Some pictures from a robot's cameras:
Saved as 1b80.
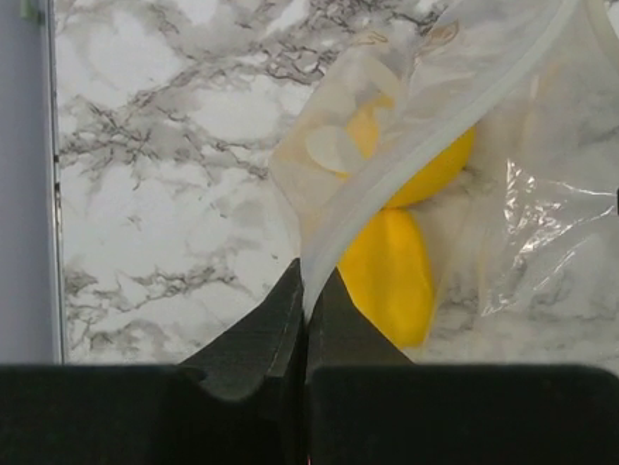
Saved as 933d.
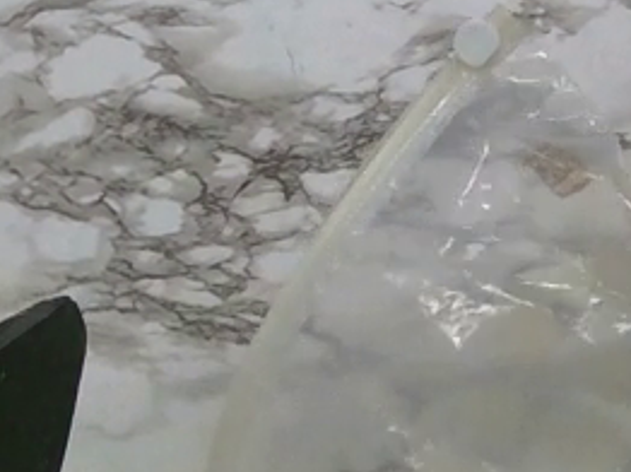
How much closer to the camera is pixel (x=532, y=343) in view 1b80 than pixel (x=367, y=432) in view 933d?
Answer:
96 mm
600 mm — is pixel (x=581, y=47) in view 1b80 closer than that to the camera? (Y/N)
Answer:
Y
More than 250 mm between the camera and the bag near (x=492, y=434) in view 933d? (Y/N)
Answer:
Y
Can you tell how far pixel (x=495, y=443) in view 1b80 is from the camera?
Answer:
30 mm
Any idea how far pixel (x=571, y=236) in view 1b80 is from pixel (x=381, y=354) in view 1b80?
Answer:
276 mm
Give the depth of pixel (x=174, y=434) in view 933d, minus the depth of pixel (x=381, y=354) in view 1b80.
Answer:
339 mm
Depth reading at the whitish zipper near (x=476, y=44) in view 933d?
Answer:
315 mm
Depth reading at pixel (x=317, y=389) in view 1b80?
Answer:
33 mm
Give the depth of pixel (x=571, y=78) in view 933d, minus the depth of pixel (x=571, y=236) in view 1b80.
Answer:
206 mm
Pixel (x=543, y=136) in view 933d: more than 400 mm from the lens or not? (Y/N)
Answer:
Y
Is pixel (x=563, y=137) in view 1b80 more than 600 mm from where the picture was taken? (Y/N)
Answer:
N
